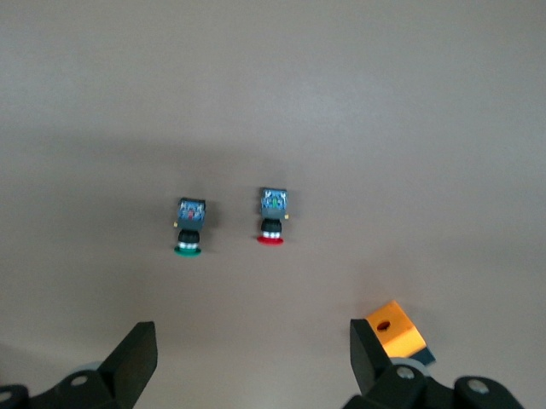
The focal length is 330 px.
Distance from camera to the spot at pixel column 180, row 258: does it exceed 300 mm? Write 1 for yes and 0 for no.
1
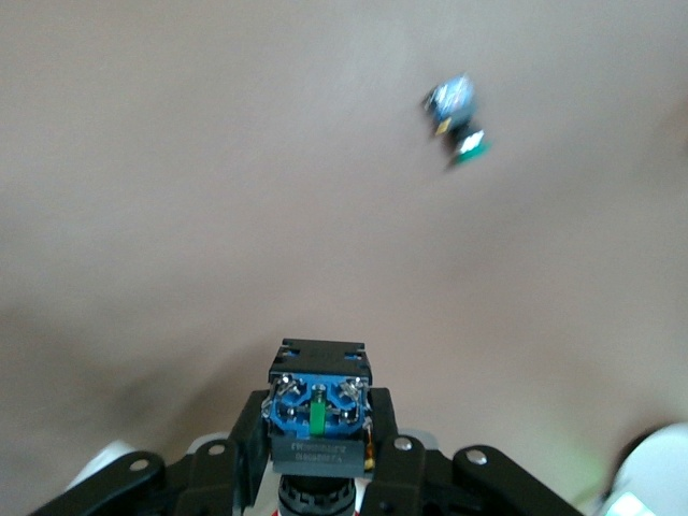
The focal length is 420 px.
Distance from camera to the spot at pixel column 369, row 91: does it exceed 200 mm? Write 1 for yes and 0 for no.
1
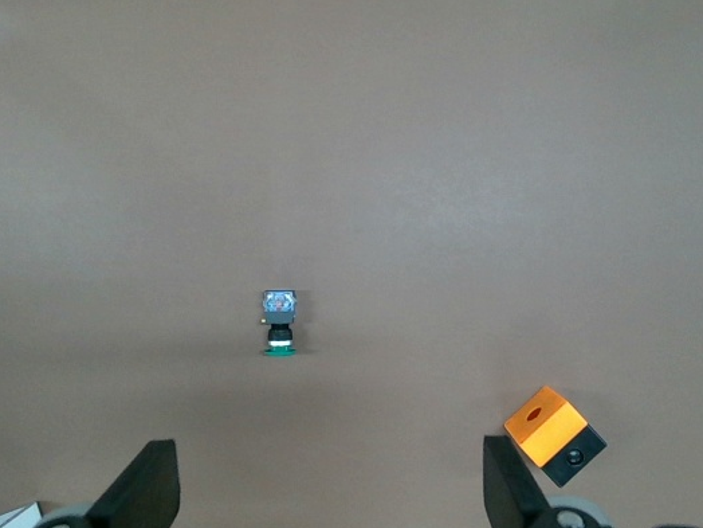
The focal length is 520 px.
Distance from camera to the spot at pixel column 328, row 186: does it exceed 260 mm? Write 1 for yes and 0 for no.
1
